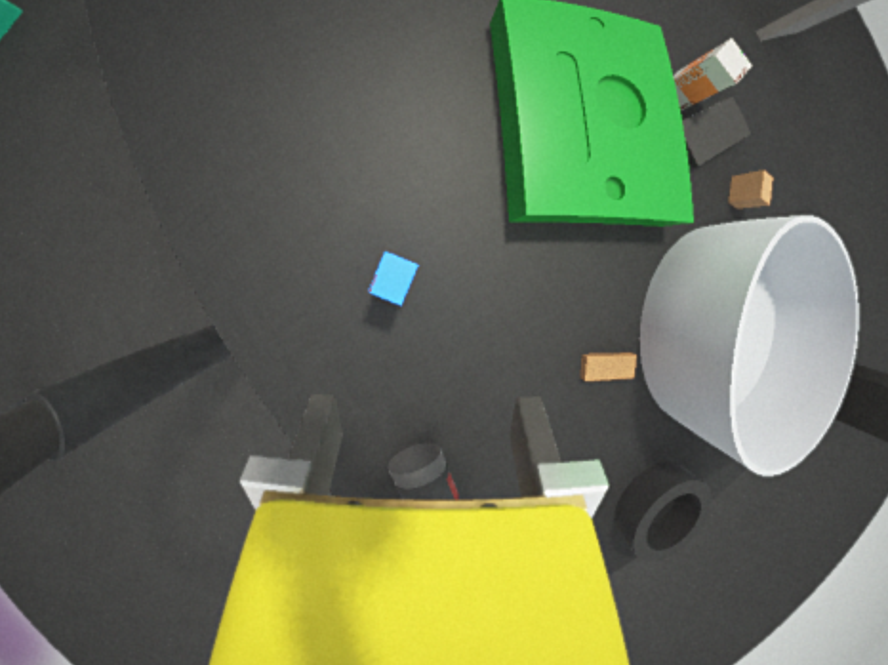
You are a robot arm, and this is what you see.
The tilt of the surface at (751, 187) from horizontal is 89 degrees.
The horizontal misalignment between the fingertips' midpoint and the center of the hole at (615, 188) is 19.8 centimetres.
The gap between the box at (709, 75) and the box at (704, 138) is 0.9 centimetres.
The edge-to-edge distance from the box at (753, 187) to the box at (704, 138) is 3.2 centimetres.
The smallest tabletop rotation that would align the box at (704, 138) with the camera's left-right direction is 31 degrees.
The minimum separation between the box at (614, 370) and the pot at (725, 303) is 1.1 centimetres.
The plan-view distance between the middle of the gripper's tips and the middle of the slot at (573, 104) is 22.4 centimetres.
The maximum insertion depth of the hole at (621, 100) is 0.8 centimetres.
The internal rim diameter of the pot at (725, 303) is 21.8 centimetres.
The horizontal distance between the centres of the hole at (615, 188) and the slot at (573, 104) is 7.4 centimetres.
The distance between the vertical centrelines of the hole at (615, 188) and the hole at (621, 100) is 8.0 centimetres.
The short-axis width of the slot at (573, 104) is 2.0 centimetres.
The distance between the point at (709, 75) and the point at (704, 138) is 7.6 centimetres.
